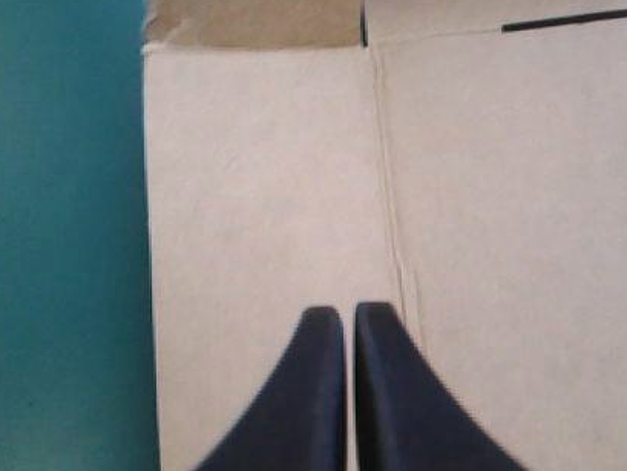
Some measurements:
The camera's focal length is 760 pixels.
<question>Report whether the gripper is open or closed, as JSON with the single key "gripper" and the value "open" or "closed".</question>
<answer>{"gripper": "closed"}</answer>
<question>I want to know how far the box at [594, 263] is from the camera. Give it in inches.</question>
<answer>13.2</answer>
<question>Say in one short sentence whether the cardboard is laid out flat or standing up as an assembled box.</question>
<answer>The cardboard is laid out flat.</answer>
<question>How much is the distance from the box at [594, 263] to the surface at [587, 241] in inches?</question>
<answer>0.4</answer>
<question>Could you tell me how far apart the surface at [126, 430] and the surface at [572, 114] really are in inches?</question>
<answer>9.5</answer>
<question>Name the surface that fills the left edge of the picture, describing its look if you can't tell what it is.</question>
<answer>It is a plain, smooth teal-green surface.</answer>
